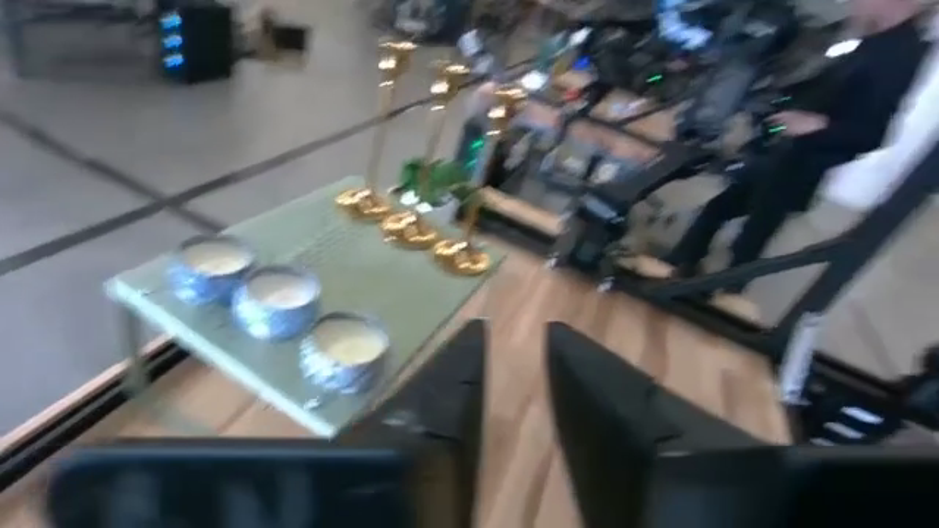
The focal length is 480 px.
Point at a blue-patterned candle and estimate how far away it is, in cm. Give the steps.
Position in the image: (275, 302)
Edge pixels: (233, 297), (317, 309)
Size in pixels = √((317 - 233)² + (309 - 297)²) = 85 px
Real size ≈ 6.3 cm
Distance = focal length · real size / size in pixels = 480 · 6.3 / 85 = 35.6 cm
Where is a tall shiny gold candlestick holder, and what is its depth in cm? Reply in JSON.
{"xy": [461, 257], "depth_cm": 52.2}
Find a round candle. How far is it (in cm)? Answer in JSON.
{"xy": [213, 257], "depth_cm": 38.1}
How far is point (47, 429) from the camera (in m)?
0.403
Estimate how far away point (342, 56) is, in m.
4.621
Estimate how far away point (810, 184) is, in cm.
190.2
